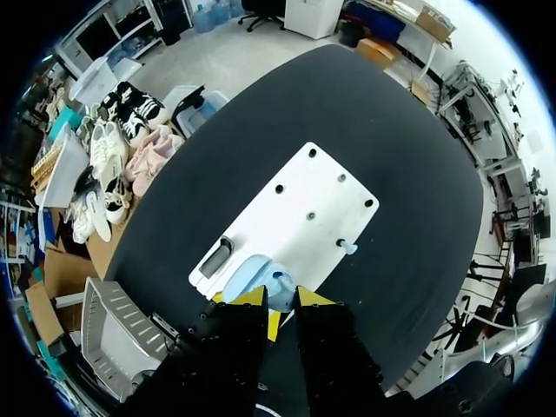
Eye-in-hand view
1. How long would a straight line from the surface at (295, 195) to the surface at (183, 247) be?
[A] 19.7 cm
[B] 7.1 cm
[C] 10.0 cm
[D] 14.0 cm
[A] 19.7 cm
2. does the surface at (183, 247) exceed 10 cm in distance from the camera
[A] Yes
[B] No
[A] Yes
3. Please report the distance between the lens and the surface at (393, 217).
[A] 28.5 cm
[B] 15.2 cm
[A] 28.5 cm
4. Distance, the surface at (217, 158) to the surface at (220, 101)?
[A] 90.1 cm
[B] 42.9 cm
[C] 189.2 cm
[A] 90.1 cm
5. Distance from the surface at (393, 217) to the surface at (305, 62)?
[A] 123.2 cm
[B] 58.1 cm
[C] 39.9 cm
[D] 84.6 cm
[C] 39.9 cm
